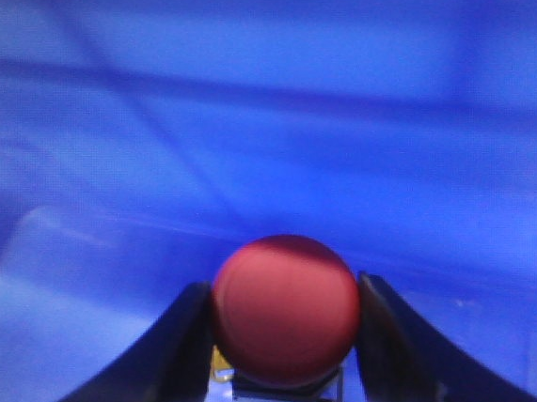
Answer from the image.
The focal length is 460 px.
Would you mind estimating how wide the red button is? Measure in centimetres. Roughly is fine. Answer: about 3 cm
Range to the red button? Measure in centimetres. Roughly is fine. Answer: about 11 cm
